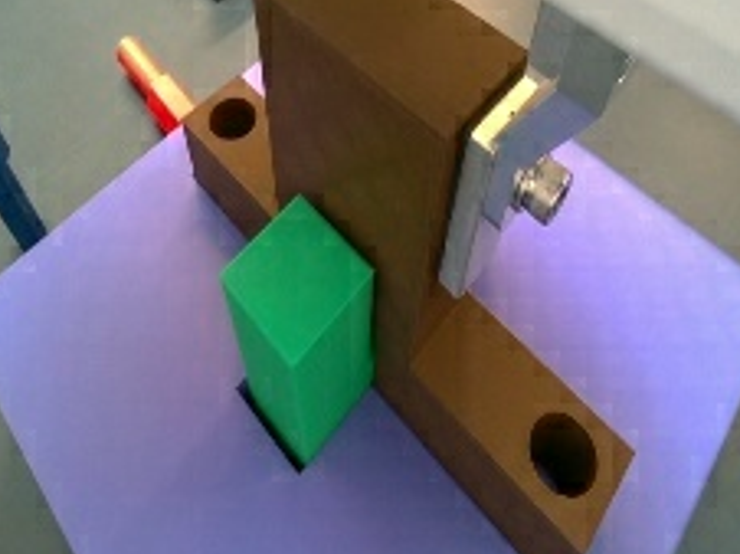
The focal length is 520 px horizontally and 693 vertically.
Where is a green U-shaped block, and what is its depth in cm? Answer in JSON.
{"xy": [299, 296], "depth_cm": 13.7}
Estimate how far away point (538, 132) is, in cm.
10.2
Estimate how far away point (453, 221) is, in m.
0.127
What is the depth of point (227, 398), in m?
0.182
